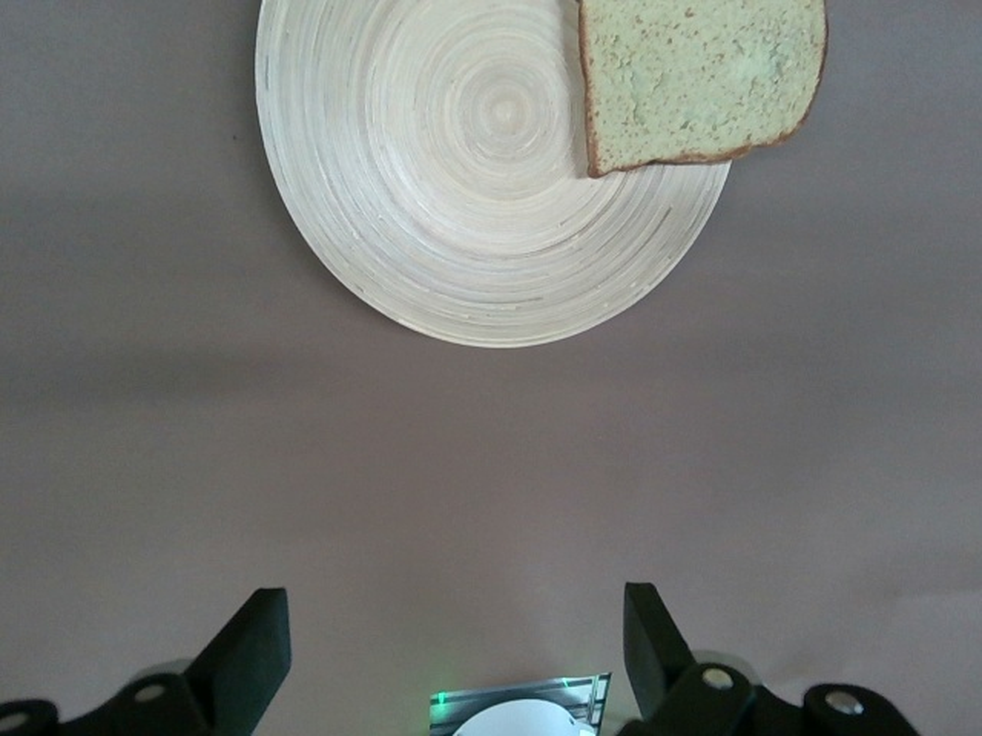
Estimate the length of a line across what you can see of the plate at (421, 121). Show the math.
Real span ≈ 29.0 cm
Edges: (273, 173), (726, 173)
Apparent span = 726 − 273 = 453 px
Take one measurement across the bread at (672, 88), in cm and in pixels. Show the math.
Real span ≈ 13.6 cm
Edges: (586, 88), (815, 88)
Apparent span = 815 − 586 = 229 px
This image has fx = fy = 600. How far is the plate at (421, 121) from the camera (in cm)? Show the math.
Distance from the camera = focal length × real span / apparent span = 600 × 29.0 / 453 = 38.4 cm
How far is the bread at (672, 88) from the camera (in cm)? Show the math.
Distance from the camera = focal length × real span / apparent span = 600 × 13.6 / 229 = 35.6 cm
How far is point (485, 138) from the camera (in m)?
0.392
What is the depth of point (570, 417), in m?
0.497
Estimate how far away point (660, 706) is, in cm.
9.8
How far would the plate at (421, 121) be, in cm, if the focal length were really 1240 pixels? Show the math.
Distance from the camera = focal length × real span / apparent span = 1240 × 29.0 / 453 = 79.4 cm
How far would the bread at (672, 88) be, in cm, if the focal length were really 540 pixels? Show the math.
Distance from the camera = focal length × real span / apparent span = 540 × 13.6 / 229 = 32.1 cm
